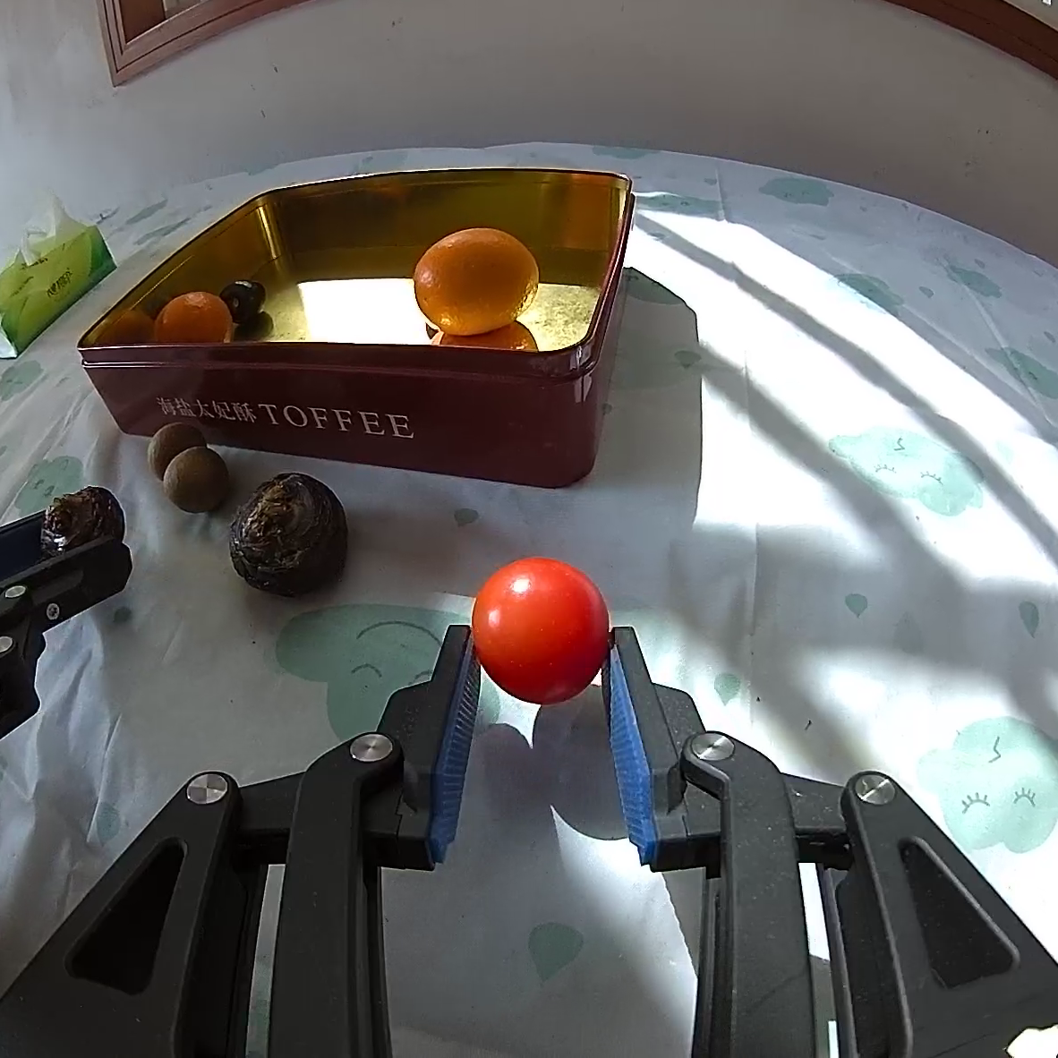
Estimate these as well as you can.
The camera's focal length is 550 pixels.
I'm curious how wide the red cherry tomato is.
(1) 0.028m (2) 0.013m (3) 0.058m (4) 0.120m
=> (1) 0.028m
Which has more distance from the camera: the red cherry tomato or the orange at column 475, row 280?
(1) the red cherry tomato (2) the orange
=> (2) the orange
How far is it from the small dark fruit at column 291, row 530 over to the red cherry tomato at column 540, row 615?
(1) 0.174m (2) 0.119m (3) 0.081m
=> (3) 0.081m
